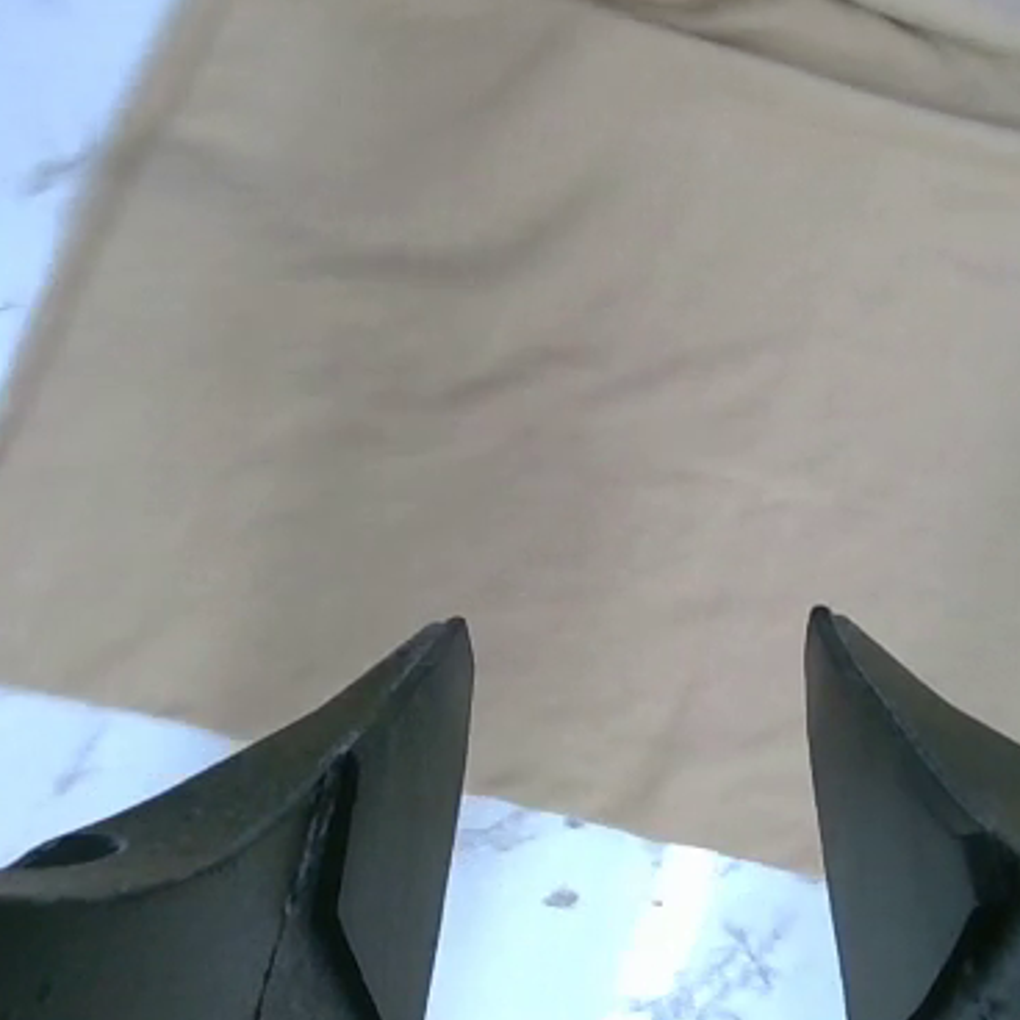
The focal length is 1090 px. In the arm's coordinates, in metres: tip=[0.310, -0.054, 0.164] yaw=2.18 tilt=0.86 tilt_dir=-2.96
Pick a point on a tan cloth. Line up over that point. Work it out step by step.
Tan cloth: pixel (625, 256)
Spot straight below the gripper: (386, 522)
Gap right in the image ~ 0.070 m
Gap up in the image ~ 0.073 m
Image right, in the arm's axes = (cos(yaw), sin(yaw)) = (cos(2.18), sin(2.18)) = (-0.572, 0.820)
Image up, in the arm's axes = (-sin(yaw), cos(yaw)) = (-0.820, -0.572)
Move = gap right * image right + gap up * image up = 0.070 * (-0.572, 0.820) + 0.073 * (-0.820, -0.572) = (-0.100, 0.016) m
Goal = tip + move = (0.310, -0.054) + (-0.100, 0.016) = (0.210, -0.038) m
Distance to move = sqrt((-0.100)**2 + 0.016**2) = 0.101 m
Already lined up (within 0.02 m)? 0.101 >= 0.02, so no
